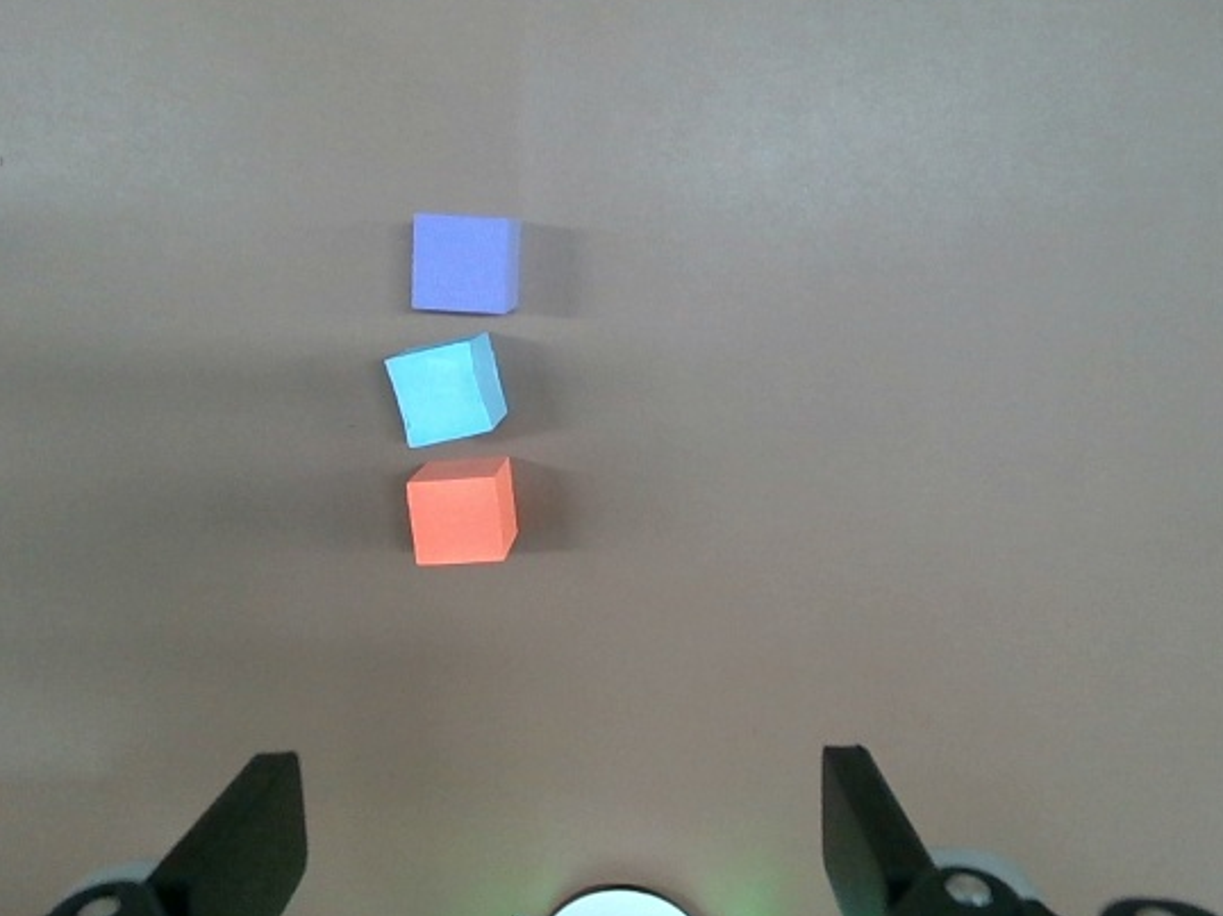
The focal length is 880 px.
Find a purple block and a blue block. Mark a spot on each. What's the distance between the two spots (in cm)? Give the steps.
Purple block: pixel (462, 262), depth ≈ 55.4 cm
Blue block: pixel (446, 389), depth ≈ 57.6 cm
Gap in the image plane ≈ 8.0 cm
Depth gap = 57.6 - 55.4 = 2.2 cm
Straight-line distance = √(gap in the image plane² + depth gap²) = √(8.0² + 2.2²) = 8.3 cm
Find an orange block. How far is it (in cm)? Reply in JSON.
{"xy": [460, 512], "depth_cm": 59.9}
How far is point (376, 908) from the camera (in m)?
0.76
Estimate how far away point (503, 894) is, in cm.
74.9
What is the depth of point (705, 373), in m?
0.63
